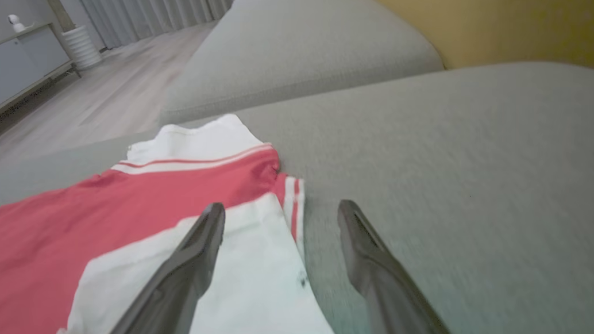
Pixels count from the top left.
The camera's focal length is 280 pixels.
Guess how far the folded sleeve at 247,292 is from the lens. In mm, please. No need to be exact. About 147 mm
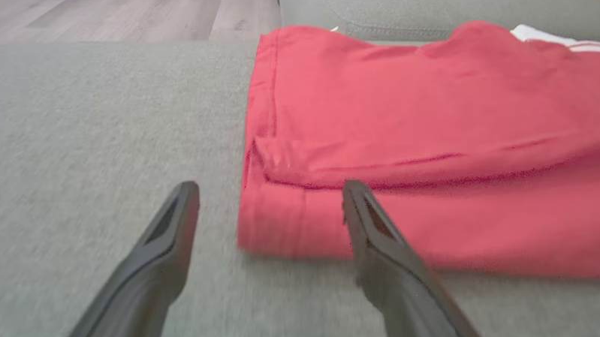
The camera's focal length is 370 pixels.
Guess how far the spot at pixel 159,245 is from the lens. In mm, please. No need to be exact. About 78 mm
